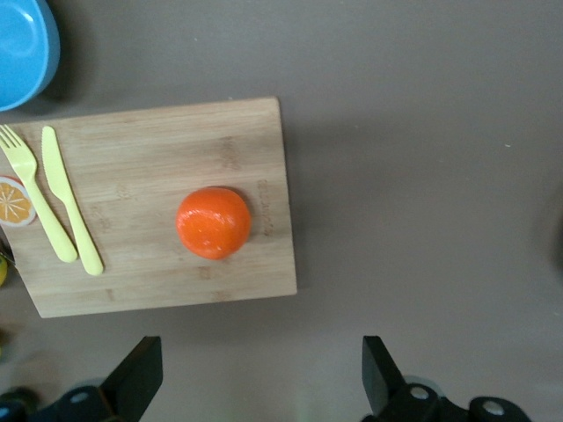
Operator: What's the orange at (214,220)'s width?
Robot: 72 millimetres.
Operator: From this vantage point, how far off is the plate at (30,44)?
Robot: 315 millimetres.
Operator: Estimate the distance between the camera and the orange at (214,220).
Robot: 321 millimetres.
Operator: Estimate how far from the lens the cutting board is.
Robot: 358 millimetres.
